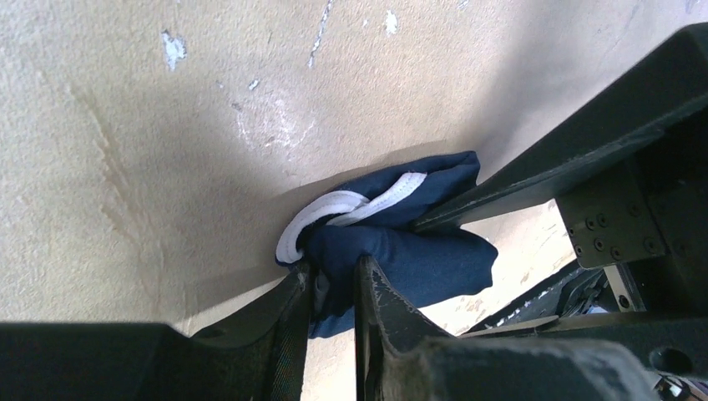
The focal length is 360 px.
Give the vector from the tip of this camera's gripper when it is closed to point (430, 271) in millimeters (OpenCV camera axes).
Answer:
(38, 4, 6)

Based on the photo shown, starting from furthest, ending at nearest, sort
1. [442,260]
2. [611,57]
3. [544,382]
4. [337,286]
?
[611,57] > [442,260] > [337,286] > [544,382]

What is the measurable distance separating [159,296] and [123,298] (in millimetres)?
10

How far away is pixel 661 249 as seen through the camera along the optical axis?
13.0cm

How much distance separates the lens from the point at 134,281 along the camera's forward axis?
11.4 cm

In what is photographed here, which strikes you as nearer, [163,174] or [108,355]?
[108,355]

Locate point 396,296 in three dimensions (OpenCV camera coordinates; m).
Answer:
(0.011, 0.026, 0.101)

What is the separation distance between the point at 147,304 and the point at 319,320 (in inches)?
2.39

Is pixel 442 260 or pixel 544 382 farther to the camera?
pixel 442 260

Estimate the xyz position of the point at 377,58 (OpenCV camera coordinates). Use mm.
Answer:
(7, -52, 128)

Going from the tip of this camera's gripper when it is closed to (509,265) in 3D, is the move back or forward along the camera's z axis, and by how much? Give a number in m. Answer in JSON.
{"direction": "forward", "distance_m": 0.137}

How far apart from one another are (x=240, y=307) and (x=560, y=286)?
357 mm

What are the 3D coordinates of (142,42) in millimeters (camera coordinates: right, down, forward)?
(-53, -40, 87)

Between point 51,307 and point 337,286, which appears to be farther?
point 337,286

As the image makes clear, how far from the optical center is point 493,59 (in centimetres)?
16.3

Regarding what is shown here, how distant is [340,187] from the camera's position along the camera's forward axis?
14.2 centimetres

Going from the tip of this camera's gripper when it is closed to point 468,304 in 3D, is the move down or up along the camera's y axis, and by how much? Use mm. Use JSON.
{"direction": "down", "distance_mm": 52}

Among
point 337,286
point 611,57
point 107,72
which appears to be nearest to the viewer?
point 107,72

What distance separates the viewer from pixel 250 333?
0.071 meters

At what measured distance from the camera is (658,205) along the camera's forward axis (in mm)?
130

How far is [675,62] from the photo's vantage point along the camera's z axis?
0.103 metres

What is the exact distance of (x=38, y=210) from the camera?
91mm

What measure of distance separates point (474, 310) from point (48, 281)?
0.880 feet

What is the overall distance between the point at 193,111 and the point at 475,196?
109 millimetres

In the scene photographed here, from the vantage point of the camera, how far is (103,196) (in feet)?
0.320

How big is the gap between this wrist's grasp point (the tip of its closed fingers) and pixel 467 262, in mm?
59

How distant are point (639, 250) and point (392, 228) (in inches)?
3.86
